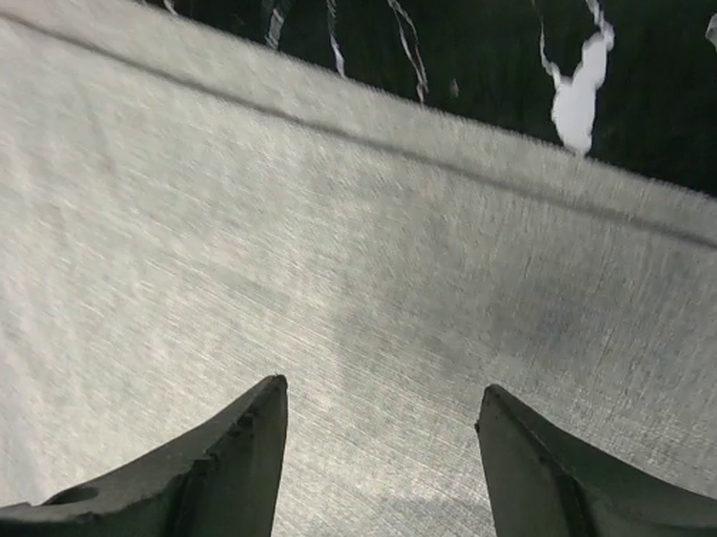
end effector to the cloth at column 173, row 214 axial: 9 centimetres
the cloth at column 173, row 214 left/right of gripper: left
